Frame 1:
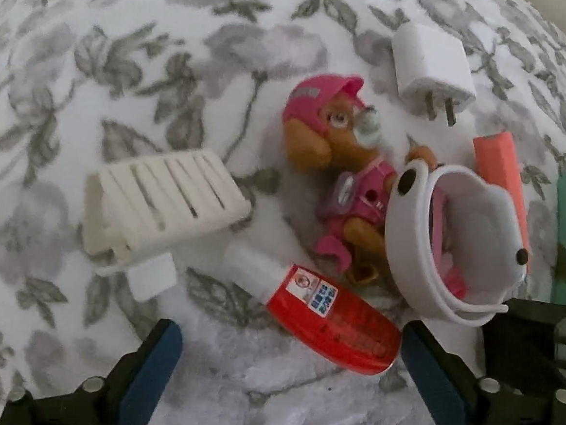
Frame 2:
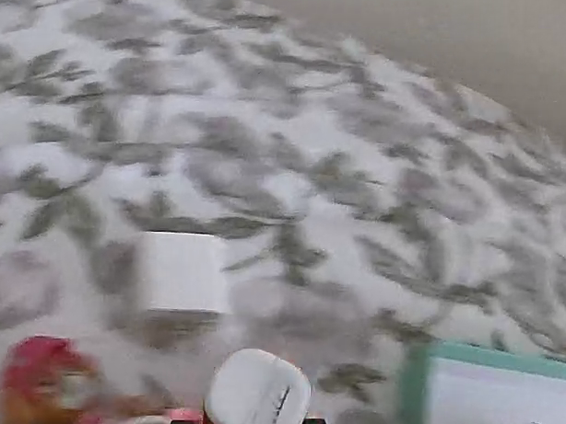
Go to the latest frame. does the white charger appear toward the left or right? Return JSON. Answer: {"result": "left"}
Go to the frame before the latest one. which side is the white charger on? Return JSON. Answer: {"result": "right"}
